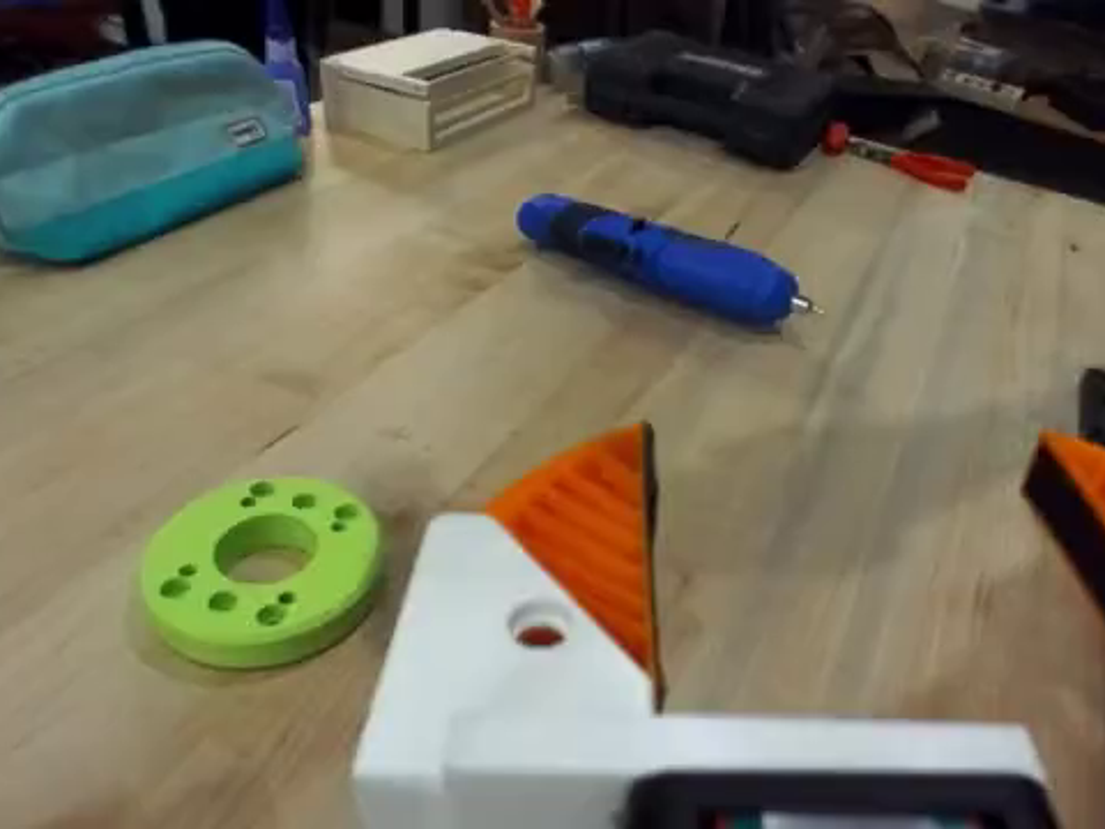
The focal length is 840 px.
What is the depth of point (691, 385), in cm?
50.7
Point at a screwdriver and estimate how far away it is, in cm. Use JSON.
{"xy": [705, 272], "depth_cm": 55.2}
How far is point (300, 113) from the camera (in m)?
0.706
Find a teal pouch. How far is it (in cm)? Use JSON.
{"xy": [132, 139], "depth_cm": 54.0}
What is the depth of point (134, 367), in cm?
44.5
